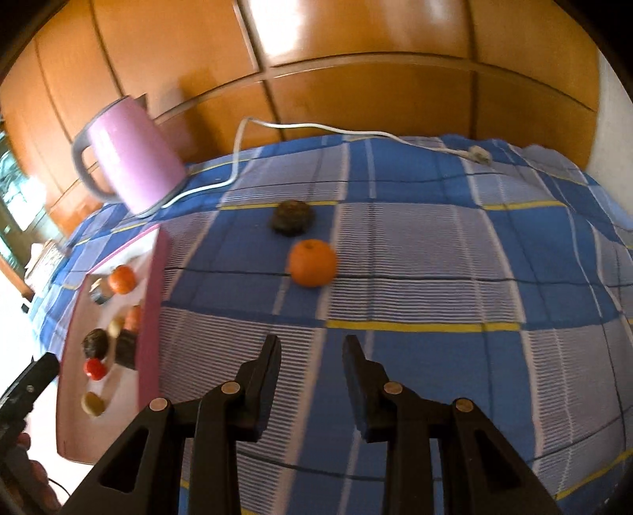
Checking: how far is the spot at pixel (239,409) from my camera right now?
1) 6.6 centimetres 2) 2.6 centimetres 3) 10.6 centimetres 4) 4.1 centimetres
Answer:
1
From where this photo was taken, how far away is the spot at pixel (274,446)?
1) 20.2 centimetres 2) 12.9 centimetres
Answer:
2
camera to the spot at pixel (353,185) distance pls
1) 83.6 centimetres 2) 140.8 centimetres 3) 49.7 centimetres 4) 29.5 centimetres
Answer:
4
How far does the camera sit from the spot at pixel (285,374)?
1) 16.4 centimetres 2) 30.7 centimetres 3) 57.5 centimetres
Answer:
1
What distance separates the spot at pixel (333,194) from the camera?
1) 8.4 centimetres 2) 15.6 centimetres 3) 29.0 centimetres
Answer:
3
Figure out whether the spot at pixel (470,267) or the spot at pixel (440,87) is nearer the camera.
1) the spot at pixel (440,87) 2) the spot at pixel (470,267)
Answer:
2
